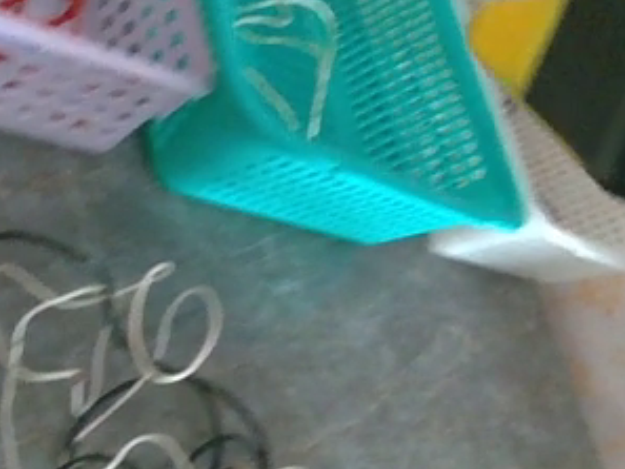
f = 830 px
The spot at (583, 217) lies at roughly 78.7 centimeters from the camera.
The depth of the spot at (224, 276) is 46.6 centimeters.
The spot at (442, 78) sits 60.1 centimeters from the camera.
The range from the camera to the spot at (485, 59) is 27.4 centimeters.
The spot at (485, 59) lies at a distance from the spot at (354, 280) of about 30.1 centimeters.
From the lens, the spot at (354, 280) is about 56.0 centimeters away.
Subtracting the depth of the spot at (285, 335) from that of the spot at (325, 135) gives 12.5 centimeters.
The direct distance between the spot at (583, 217) and the spot at (442, 78) works out to 26.5 centimeters.
